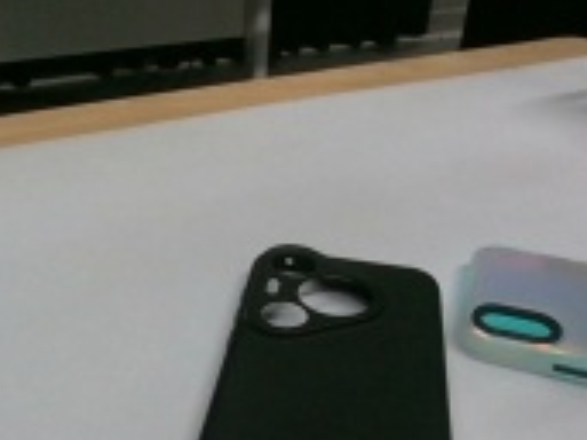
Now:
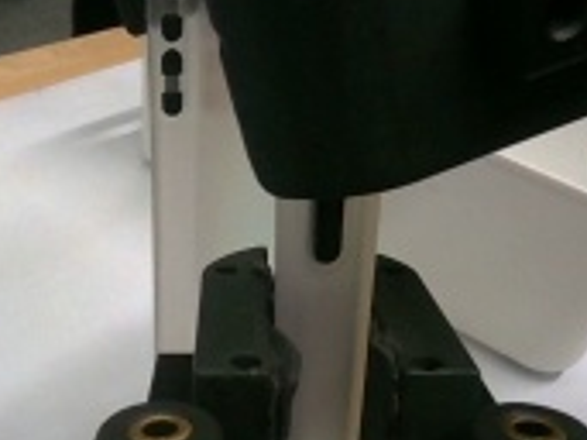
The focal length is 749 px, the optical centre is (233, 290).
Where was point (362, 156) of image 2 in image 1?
moved
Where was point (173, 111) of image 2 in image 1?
moved
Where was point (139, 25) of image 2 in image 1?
moved
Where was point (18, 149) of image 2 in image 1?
[511, 103]
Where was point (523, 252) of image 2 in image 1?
out of view
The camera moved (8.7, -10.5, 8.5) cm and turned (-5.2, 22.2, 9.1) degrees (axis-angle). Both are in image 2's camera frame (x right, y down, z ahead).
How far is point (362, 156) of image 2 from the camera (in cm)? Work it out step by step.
In image 1: it moved, so can't triangulate
Estimated depth ≈ 5.8 cm
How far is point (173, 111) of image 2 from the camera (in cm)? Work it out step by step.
In image 1: it moved, so can't triangulate
Estimated depth ≈ 13.2 cm
